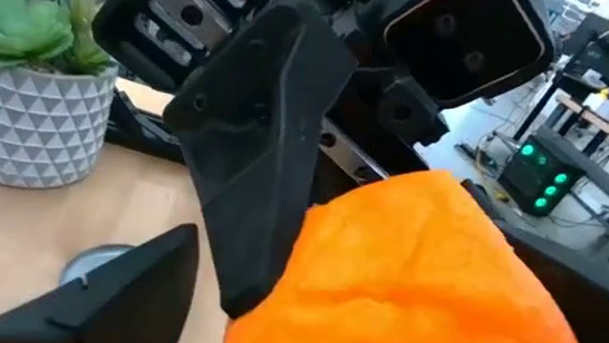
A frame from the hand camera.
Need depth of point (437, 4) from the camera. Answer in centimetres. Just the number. 11.9
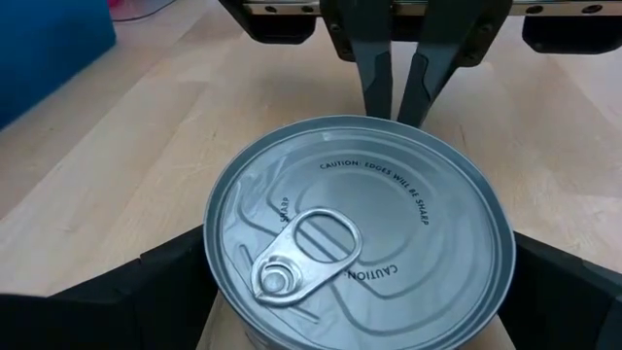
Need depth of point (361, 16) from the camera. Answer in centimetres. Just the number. 13.2
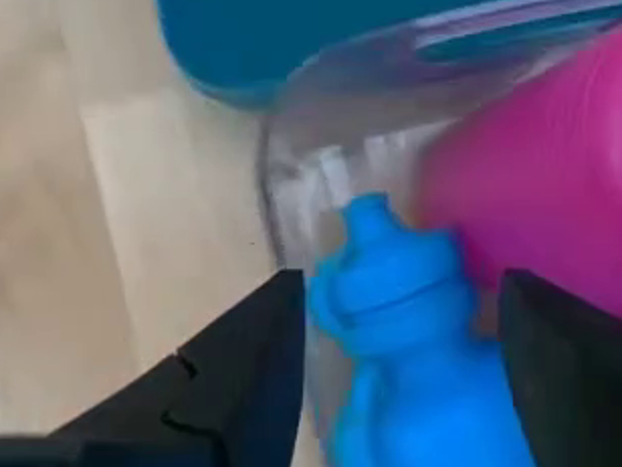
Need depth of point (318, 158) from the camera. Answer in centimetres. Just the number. 23.5
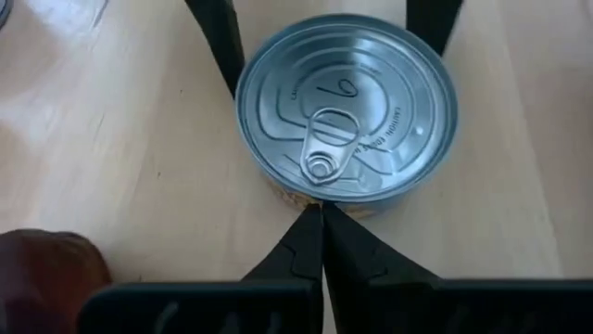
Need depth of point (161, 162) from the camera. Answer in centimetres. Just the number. 14.5
